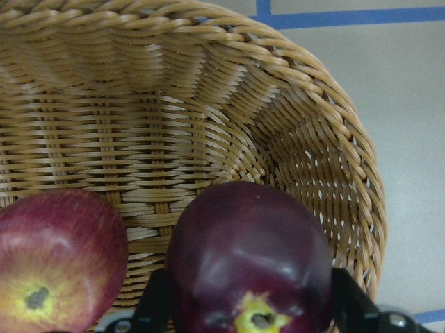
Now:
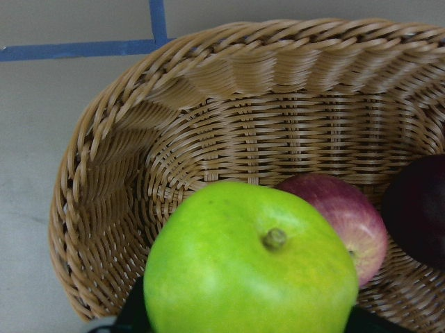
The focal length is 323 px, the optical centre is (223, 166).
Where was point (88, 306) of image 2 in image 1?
out of view
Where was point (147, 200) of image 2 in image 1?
out of view
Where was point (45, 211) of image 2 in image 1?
out of view
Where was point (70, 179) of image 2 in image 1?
out of view
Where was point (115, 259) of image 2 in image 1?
out of view
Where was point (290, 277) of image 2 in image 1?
out of view
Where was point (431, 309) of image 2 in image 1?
out of view
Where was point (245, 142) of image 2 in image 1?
out of view
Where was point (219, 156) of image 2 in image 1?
out of view
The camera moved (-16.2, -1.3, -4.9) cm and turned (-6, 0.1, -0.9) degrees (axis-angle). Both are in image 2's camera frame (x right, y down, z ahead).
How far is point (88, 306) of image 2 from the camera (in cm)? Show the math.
In image 1: out of view, so can't triangulate
Depth by eye ≈ 19.9 cm
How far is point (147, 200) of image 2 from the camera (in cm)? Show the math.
In image 1: out of view, so can't triangulate
Depth by eye ≈ 24.9 cm
